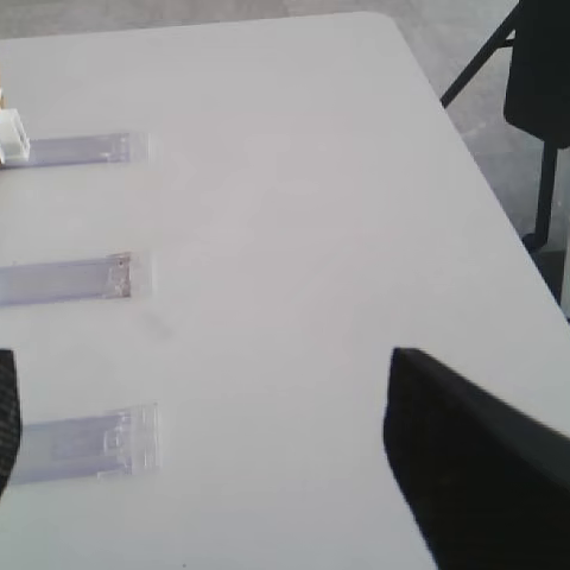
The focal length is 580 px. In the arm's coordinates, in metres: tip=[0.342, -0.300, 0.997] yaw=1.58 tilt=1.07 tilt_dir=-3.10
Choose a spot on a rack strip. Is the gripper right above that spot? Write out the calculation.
Rack strip: pixel (88, 443)
Where the gripper would land: below the image
Error right in the image ~ -0.078 m
Error up in the image ~ 0.080 m
Image right, in the arm's axes = (cos(yaw), sin(yaw)) = (cos(1.58), sin(1.58)) = (-0.009, 1.000)
Image up, in the arm's axes = (-sin(yaw), cos(yaw)) = (-1.000, -0.009)
Move = error right * image right + error up * image up = -0.078 * (-0.009, 1.000) + 0.080 * (-1.000, -0.009) = (-0.079, -0.079) m
New position = tip + move = (0.342, -0.300) + (-0.079, -0.079) = (0.263, -0.379) m
Distance to move = sqrt((-0.079)**2 + (-0.079)**2) = 0.112 m
Lined up (within 0.02 m)? 0.112 >= 0.02, so no
